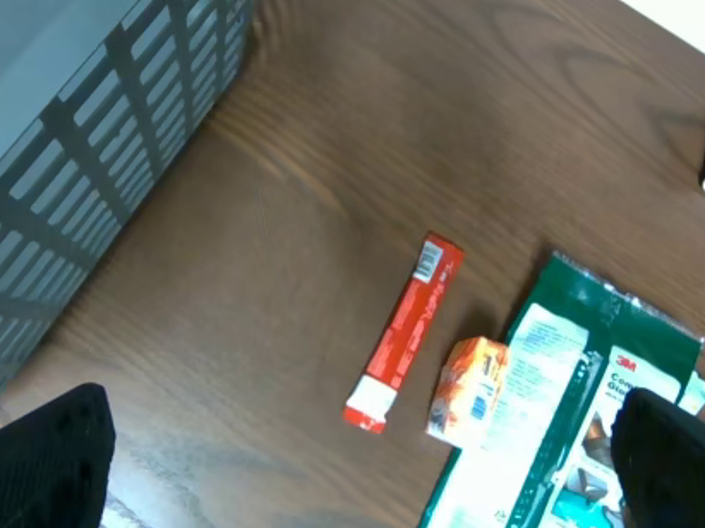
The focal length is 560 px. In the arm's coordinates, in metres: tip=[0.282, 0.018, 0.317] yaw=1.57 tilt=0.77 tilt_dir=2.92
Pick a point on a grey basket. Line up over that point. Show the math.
Grey basket: pixel (57, 153)
Spot straight below the gripper: (268, 392)
Error right in the picture ≈ -0.100 m
Error up in the picture ≈ 0.094 m
Picture right, in the arm's axes = (cos(yaw), sin(yaw)) = (cos(1.57), sin(1.57)) = (0.001, 1.000)
Picture up, in the arm's axes = (-sin(yaw), cos(yaw)) = (-1.000, 0.001)
Move = error right · picture right + error up · picture up = -0.100 · (0.001, 1.000) + 0.094 · (-1.000, 0.001) = (-0.094, -0.100) m
Goal = tip + move = (0.282, 0.018) + (-0.094, -0.100) = (0.188, -0.082) m
Distance to move = √((-0.094)² + (-0.100)²) = 0.137 m
Lined up before moving (within 0.02 m)? 0.137 ≥ 0.02, so no
